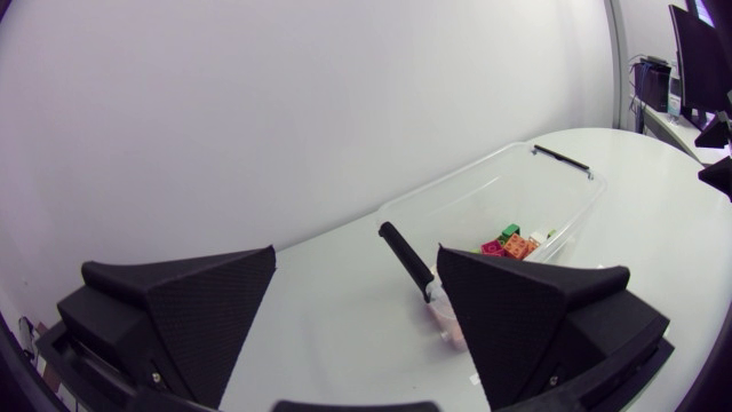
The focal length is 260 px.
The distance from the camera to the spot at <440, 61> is 54.7 centimetres.
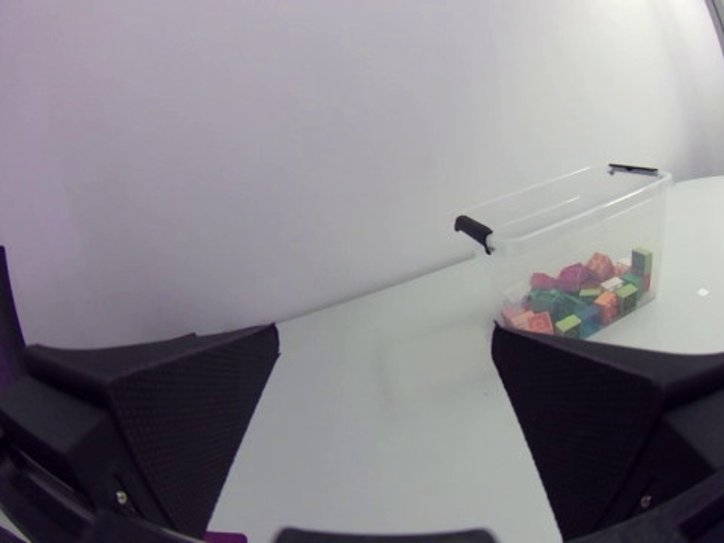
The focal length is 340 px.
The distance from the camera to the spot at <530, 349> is 8.5 centimetres.
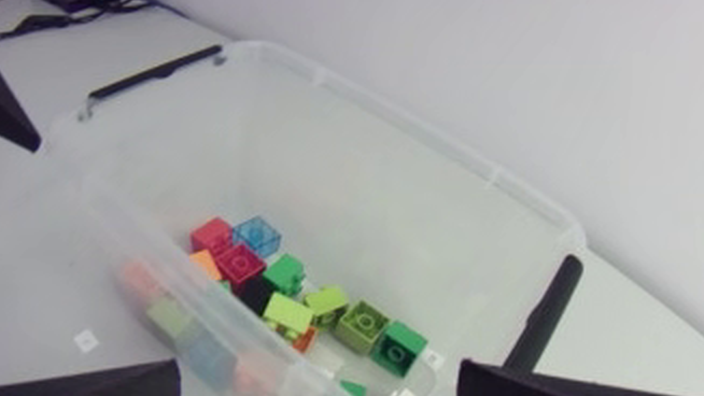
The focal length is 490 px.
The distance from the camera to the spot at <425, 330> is 36.8 centimetres.
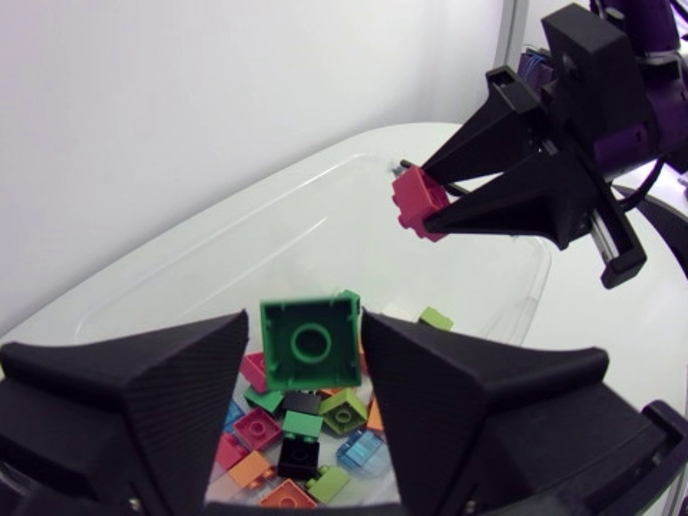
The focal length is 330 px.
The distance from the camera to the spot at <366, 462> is 23.2 centimetres.
